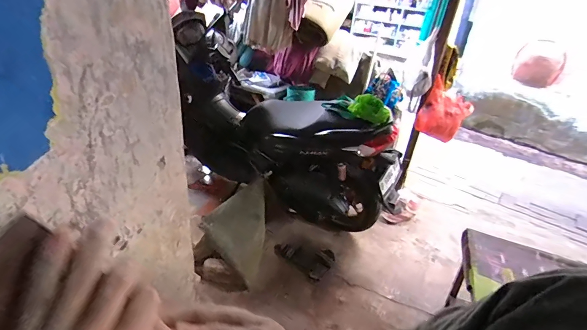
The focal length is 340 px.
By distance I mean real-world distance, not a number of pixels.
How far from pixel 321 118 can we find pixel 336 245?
80.2 centimetres

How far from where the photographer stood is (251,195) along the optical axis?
1.985 m

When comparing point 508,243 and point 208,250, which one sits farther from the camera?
point 208,250

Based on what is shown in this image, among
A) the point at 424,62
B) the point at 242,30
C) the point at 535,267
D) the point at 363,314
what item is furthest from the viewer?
the point at 242,30

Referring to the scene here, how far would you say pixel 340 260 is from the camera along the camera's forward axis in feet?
6.254

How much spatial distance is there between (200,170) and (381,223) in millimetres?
1364

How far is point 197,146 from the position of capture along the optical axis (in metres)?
2.293

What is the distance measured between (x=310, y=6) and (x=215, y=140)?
1186 millimetres

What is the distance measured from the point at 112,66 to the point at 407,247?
2150 mm

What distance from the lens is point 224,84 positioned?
6.940 feet

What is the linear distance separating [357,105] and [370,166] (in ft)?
1.005

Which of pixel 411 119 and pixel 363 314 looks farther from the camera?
pixel 411 119

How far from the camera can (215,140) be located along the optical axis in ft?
7.330

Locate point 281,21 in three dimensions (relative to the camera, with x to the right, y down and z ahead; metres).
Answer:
(-0.091, -1.050, 2.448)

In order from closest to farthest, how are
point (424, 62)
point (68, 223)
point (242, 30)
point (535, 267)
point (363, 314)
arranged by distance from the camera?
point (68, 223)
point (535, 267)
point (363, 314)
point (424, 62)
point (242, 30)

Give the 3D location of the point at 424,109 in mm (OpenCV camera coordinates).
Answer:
(812, -346, 2076)

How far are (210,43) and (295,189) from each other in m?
0.975

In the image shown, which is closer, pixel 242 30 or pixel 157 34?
pixel 157 34

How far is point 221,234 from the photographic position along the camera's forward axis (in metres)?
1.778

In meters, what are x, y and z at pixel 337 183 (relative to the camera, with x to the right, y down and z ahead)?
(0.239, 0.099, 1.832)

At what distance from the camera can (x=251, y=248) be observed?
1.794m

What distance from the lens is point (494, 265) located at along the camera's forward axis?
132.8 centimetres

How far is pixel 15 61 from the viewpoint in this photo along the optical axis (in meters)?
0.179
